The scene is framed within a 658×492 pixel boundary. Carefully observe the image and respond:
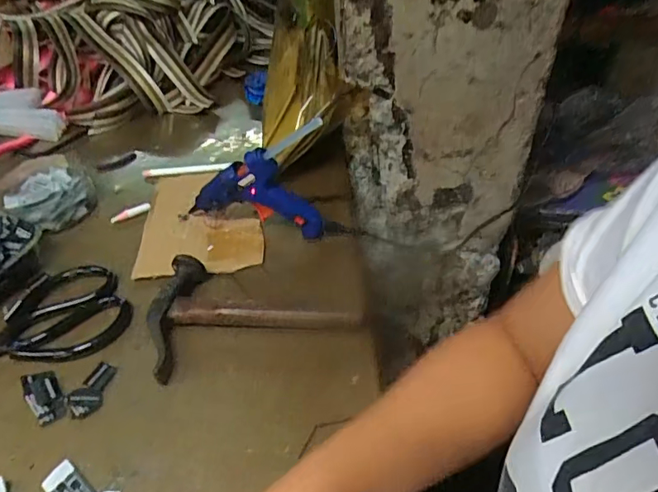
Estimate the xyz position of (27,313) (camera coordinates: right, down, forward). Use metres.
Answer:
(-0.278, 0.062, 0.477)

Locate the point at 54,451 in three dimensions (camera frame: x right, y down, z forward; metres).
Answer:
(-0.201, 0.151, 0.379)

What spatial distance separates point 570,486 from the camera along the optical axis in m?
0.212

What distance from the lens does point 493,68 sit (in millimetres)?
512

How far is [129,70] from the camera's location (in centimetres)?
74.2

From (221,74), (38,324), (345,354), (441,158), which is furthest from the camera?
(221,74)

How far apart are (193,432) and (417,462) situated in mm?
179

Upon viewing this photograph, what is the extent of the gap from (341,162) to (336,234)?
10.1cm

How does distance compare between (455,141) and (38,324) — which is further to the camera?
(455,141)

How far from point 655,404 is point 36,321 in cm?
47.5

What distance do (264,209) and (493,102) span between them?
0.263 metres

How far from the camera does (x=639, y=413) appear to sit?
198 mm

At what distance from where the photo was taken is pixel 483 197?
0.634 m

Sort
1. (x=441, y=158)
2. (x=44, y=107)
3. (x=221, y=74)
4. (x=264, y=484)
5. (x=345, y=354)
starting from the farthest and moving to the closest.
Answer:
(x=221, y=74), (x=44, y=107), (x=441, y=158), (x=345, y=354), (x=264, y=484)

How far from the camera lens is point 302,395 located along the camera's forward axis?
40.5 cm

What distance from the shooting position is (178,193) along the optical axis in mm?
594

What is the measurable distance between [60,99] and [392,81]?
1.627 feet

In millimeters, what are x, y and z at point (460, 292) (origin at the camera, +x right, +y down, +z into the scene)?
(192, 68, 753)

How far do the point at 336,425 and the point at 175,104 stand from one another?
1.836ft

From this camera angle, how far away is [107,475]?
14.38 inches

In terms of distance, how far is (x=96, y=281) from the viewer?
496mm

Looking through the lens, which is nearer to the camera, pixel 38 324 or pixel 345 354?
pixel 345 354

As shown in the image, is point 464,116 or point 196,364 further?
point 464,116
